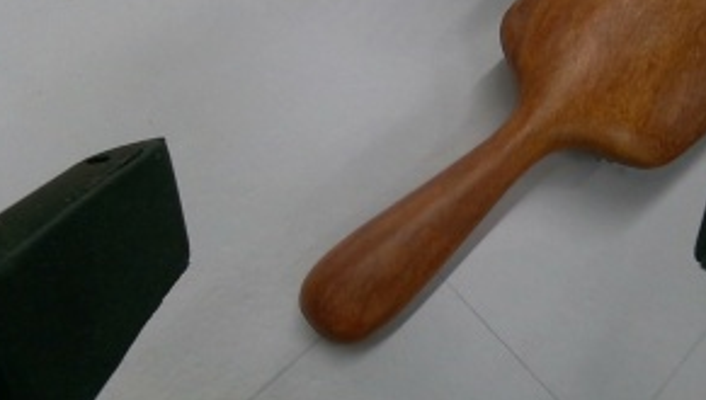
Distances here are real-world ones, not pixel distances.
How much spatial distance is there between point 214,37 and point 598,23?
14.5 centimetres

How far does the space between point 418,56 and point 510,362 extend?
12.5cm

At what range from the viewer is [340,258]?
16.9 centimetres

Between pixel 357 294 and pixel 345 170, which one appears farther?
pixel 345 170

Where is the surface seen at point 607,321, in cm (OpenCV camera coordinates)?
(9.1, 4.4, 18.0)

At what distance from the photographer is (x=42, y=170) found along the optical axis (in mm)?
194

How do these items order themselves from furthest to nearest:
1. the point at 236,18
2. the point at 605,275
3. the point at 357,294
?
1. the point at 236,18
2. the point at 605,275
3. the point at 357,294

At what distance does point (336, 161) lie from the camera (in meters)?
0.20

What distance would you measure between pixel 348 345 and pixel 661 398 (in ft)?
0.36

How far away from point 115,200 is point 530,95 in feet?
0.47

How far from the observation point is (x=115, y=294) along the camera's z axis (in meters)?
0.08

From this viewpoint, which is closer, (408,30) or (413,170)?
(413,170)

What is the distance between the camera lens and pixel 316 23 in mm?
220

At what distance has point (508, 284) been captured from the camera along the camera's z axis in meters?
0.18

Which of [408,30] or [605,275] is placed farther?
[408,30]

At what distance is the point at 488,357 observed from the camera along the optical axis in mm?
175

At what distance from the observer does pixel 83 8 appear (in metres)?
0.22

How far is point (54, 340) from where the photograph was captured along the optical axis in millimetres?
68

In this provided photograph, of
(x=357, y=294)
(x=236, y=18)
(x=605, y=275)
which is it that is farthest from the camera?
(x=236, y=18)

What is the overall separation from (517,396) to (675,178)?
0.11 m

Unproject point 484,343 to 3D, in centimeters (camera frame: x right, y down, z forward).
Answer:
(4.5, 4.9, 17.6)

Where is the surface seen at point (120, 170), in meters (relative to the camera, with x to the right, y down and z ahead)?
(-0.033, -0.004, 0.079)

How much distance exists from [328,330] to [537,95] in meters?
0.10
